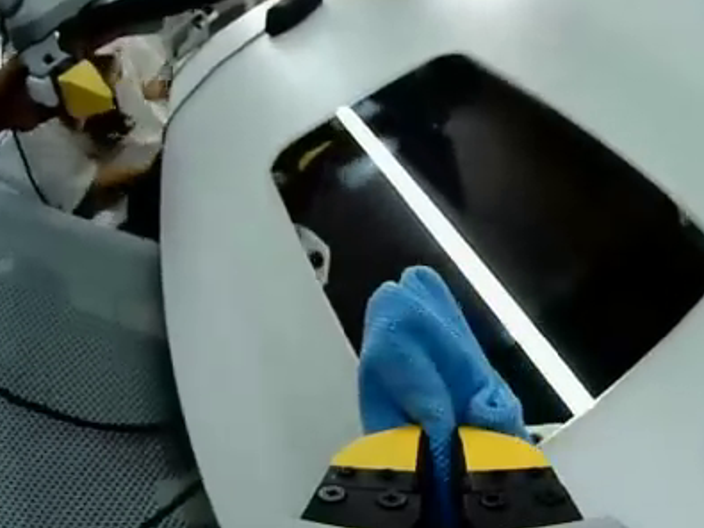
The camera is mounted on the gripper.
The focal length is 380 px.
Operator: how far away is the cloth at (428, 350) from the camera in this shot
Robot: approximately 4.7 in
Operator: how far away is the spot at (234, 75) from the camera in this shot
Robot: approximately 15.5 in
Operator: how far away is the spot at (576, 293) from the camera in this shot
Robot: approximately 5.1 in
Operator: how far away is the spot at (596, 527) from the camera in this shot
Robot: approximately 1.8 in
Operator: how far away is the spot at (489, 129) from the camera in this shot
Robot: approximately 7.4 in
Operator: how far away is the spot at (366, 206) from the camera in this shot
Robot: approximately 7.7 in
